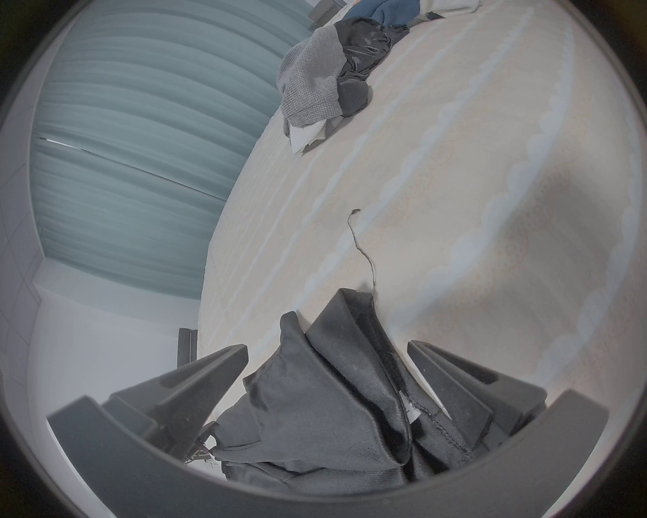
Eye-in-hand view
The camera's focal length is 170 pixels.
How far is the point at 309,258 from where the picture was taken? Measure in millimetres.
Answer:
189mm
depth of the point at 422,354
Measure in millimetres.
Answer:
71mm
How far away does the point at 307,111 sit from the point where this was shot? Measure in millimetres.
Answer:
186mm
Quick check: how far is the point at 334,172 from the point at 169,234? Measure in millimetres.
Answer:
1947mm
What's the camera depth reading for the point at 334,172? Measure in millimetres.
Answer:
197mm
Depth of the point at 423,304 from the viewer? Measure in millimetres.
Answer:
96mm
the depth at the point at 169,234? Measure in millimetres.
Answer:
1375mm
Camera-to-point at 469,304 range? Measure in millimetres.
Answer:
76mm
